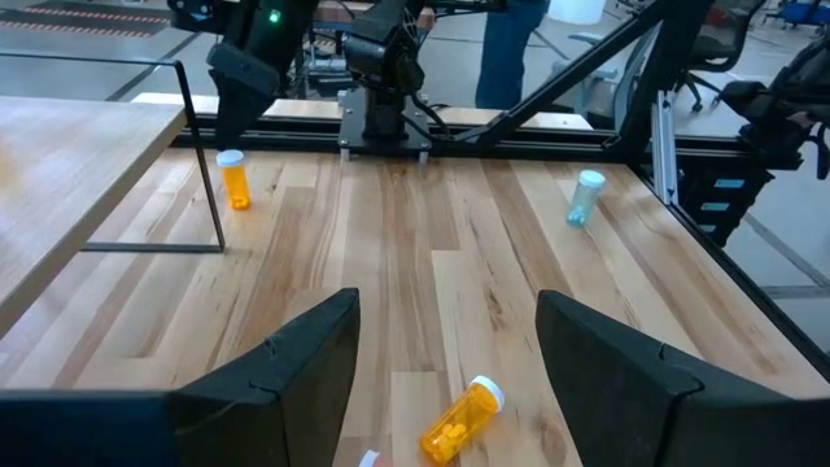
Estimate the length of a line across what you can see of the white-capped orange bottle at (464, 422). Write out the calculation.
True size: about 2.4 cm
Edges: (450, 408), (475, 434)
Size in the image = sqrt((475 - 450)^2 + (434 - 408)^2) = 36 px
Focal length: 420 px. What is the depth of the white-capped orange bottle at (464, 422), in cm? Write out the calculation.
Distance from the camera = focal length * true size / size in the image = 420 * 2.4 / 36 = 28.0 cm
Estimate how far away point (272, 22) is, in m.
0.352
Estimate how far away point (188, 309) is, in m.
0.354
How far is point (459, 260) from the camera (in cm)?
43.1
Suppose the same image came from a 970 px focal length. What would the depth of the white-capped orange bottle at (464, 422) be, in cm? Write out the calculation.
Distance from the camera = focal length * true size / size in the image = 970 * 2.4 / 36 = 64.7 cm
